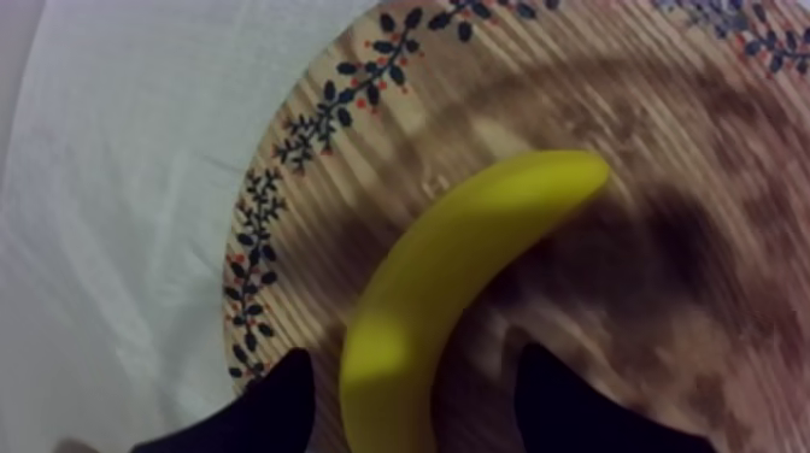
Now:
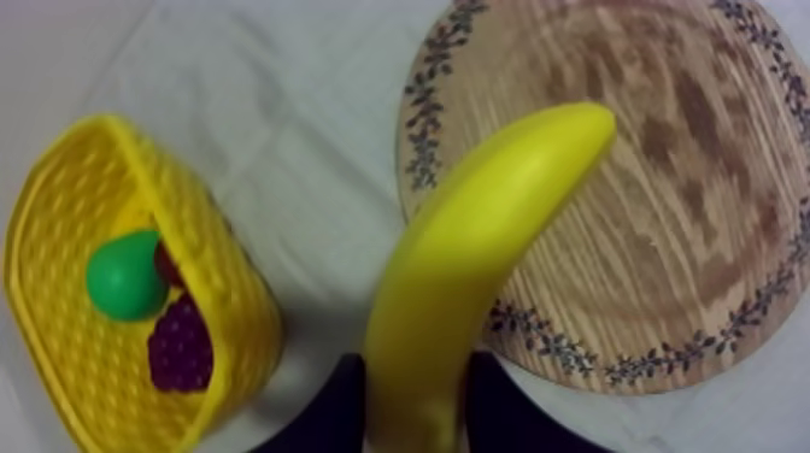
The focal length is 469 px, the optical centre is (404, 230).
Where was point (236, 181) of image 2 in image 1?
out of view
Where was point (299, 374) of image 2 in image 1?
out of view
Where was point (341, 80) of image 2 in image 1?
[184, 385]
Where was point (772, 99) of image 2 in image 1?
out of view
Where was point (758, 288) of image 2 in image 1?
out of view
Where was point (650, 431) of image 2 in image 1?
out of view
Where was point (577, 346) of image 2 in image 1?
out of view
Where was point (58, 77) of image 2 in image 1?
out of view
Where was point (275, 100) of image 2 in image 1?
[143, 415]
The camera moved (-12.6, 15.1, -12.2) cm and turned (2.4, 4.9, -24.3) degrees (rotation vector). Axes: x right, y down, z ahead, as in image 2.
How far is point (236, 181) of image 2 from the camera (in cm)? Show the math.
Same point in image 1: out of view, so can't triangulate
Estimated depth ≈ 36.0 cm
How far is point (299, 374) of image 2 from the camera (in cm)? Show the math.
Same point in image 1: out of view, so can't triangulate
Estimated depth ≈ 34.1 cm
